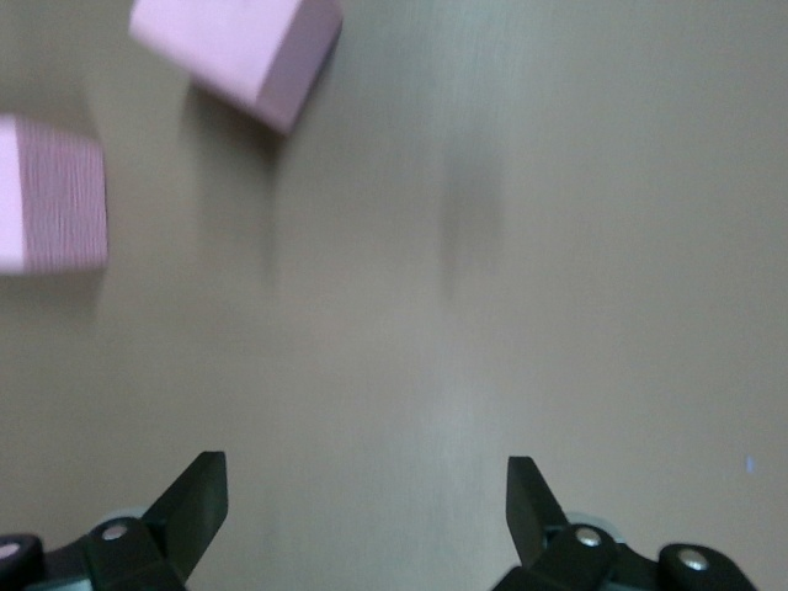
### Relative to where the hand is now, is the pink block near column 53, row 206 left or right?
Left!

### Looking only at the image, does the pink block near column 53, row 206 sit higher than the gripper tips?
Yes

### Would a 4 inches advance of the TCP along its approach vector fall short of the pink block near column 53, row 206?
no

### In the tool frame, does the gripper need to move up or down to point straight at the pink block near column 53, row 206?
Up

